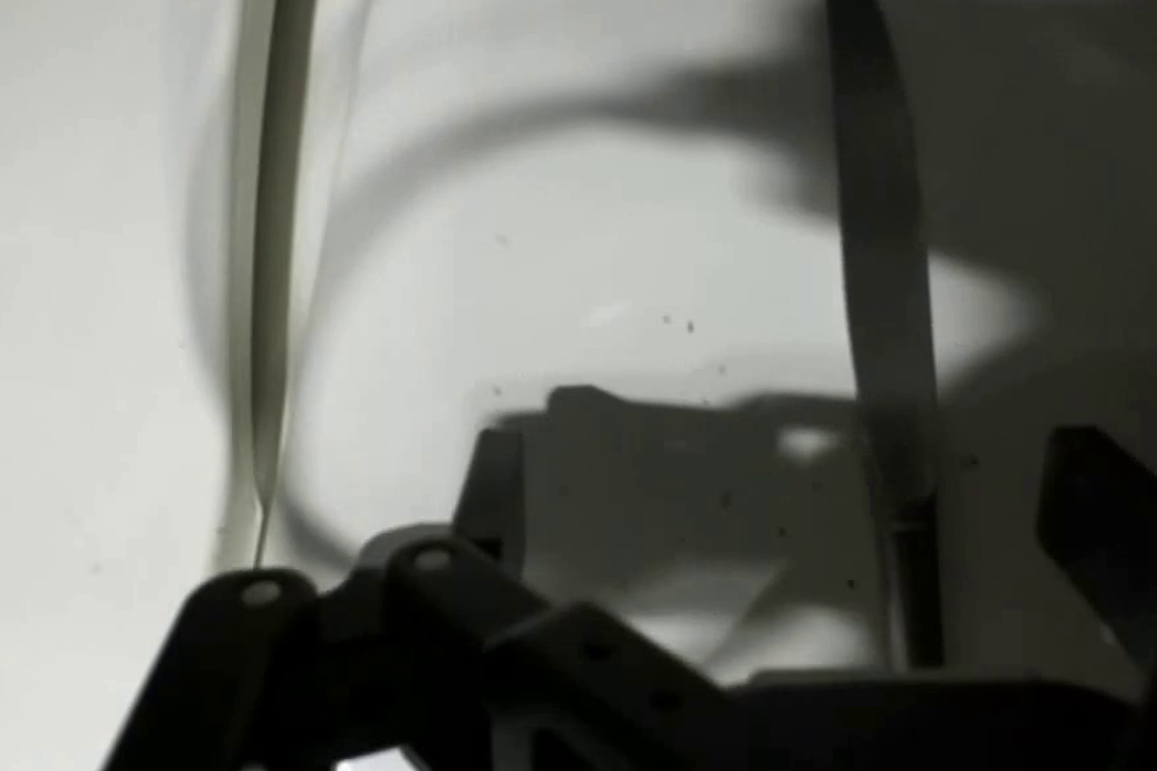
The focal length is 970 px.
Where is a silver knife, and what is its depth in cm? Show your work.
Location: (883, 231)
Endpoints: (846, 314), (930, 307)
Size in the image = sqrt((930 - 846)**2 + (314 - 307)**2) = 84 px
Actual size ~ 1.7 cm
Depth = focal length * actual size / size in the image = 970 * 1.7 / 84 = 19.6 cm
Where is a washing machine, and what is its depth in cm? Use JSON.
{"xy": [86, 257], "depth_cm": 20.8}
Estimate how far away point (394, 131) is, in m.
0.19
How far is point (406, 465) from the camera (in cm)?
18.0
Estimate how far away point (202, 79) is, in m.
0.20
